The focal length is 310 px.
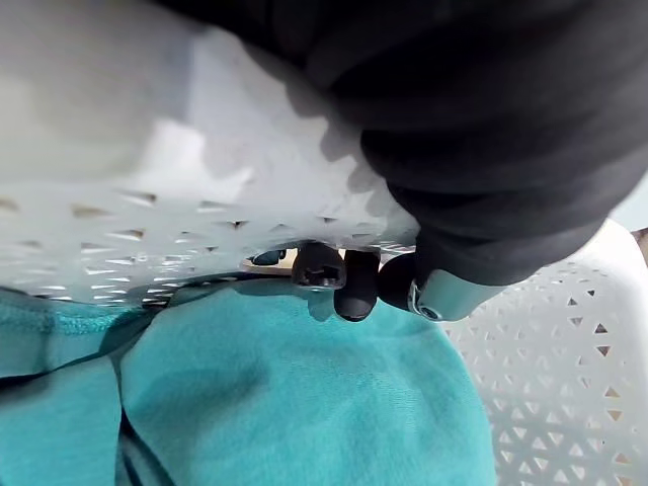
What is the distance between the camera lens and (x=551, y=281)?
14.9 centimetres

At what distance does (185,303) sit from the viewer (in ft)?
0.38

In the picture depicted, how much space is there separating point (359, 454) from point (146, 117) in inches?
4.22

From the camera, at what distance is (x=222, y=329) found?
110 millimetres

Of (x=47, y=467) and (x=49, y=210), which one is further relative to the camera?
(x=47, y=467)

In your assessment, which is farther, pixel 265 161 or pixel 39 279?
pixel 39 279

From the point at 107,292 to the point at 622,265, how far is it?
7.94 inches

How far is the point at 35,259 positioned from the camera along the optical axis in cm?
8.0

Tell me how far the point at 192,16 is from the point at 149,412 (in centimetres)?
11.1

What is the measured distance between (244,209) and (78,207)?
32 millimetres

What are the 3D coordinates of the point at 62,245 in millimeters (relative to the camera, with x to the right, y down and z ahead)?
(-66, -2, 75)

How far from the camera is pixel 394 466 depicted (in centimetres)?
10.0

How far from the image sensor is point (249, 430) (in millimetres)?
93

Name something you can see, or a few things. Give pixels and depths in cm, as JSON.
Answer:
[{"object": "teal cloth", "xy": [295, 406], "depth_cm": 9.9}]

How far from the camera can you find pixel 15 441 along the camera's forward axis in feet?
0.30

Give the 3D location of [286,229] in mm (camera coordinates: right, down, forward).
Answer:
(-13, -7, 89)

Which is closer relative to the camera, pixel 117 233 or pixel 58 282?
pixel 117 233

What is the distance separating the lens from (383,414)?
10.8cm
